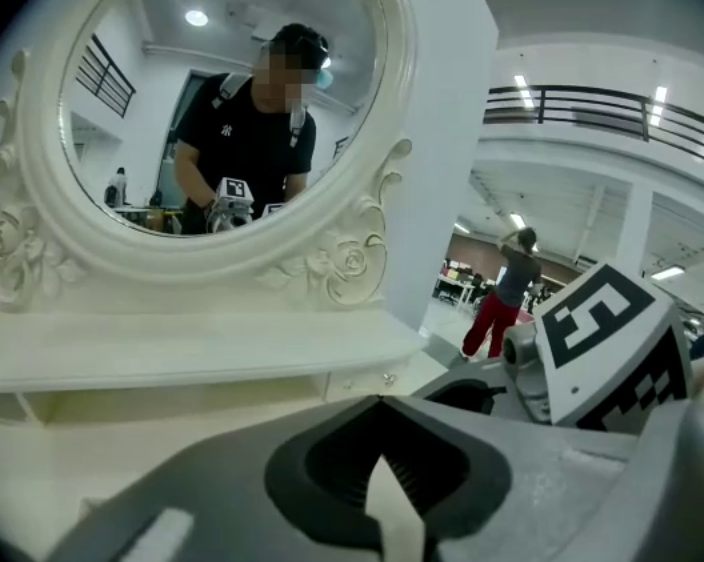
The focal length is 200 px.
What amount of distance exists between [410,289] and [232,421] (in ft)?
1.554

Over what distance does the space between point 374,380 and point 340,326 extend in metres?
0.095

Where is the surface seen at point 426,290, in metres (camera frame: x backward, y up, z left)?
(-0.585, -0.029, -0.225)

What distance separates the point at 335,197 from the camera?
0.895 ft

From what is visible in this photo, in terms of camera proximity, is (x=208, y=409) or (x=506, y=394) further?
(x=208, y=409)

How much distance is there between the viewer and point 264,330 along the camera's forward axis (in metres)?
0.248

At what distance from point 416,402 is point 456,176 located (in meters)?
0.591

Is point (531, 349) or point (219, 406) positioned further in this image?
point (219, 406)

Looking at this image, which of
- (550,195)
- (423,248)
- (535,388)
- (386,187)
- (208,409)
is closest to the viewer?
(535,388)

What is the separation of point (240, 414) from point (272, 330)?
0.376 feet

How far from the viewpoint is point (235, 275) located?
0.240 meters

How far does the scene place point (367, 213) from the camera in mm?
314

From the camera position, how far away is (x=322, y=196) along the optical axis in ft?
0.866

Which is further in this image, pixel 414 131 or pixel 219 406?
pixel 414 131

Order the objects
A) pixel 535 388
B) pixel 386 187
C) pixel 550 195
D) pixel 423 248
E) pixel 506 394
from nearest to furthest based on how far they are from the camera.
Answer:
pixel 535 388, pixel 506 394, pixel 386 187, pixel 423 248, pixel 550 195

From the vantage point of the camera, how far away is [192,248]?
7.96 inches

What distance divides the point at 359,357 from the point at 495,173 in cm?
327.1

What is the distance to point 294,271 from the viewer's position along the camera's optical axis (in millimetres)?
291

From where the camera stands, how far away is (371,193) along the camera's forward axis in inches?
12.11

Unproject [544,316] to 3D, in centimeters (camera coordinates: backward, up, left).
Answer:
(-8.5, -1.9, -11.2)

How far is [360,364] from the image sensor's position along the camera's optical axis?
0.236m

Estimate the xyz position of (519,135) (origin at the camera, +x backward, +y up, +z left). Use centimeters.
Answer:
(-148.7, 164.1, -173.7)
